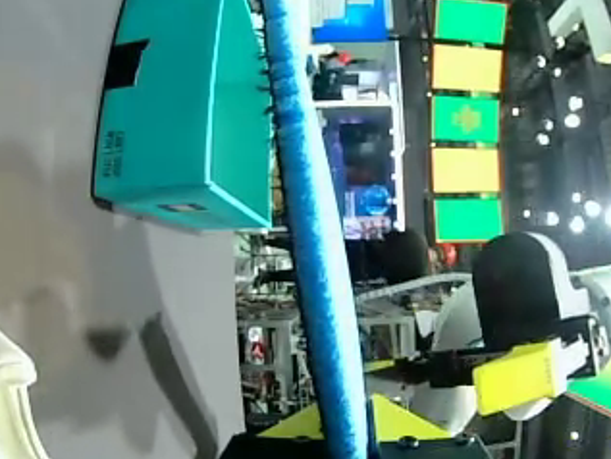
Seen from the camera, pixel column 103, row 62 lies at a depth of 40.8 centimetres.
From the look of it, pixel column 232, row 365 is 92.2 centimetres from the camera.
Looking through the camera, pixel column 596, row 296 is about 25.8 centimetres away.
Measured point to point, pixel column 261, row 303 and pixel column 596, row 296 are 323.7 centimetres apart.
Pixel column 590, row 147 lies at a distance from pixel column 103, row 62 of about 631.5 centimetres.
